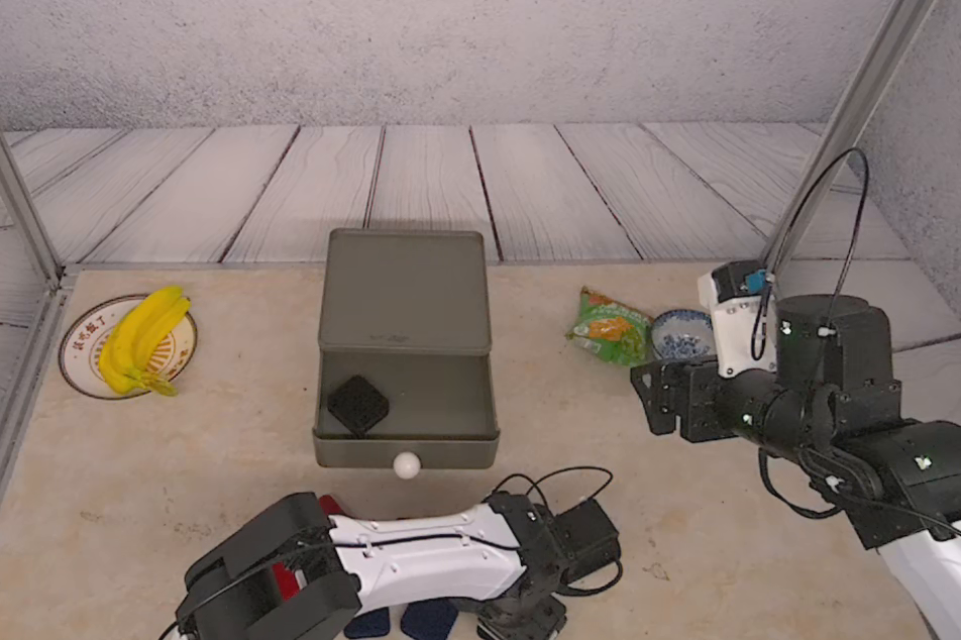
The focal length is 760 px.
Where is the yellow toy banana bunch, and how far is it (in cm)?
(127, 359), 105.1 cm
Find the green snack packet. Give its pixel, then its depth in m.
(619, 332), 1.089 m
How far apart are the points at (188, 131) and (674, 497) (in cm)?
82.4
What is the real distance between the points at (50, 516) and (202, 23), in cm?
65.4
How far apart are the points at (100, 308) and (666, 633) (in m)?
0.888
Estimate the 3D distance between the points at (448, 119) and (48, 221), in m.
0.643
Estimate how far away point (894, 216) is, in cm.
99.1
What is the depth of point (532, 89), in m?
1.046
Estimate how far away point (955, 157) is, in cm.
88.4
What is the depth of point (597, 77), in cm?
102.9
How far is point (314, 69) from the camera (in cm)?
101.8
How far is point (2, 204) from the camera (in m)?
1.134
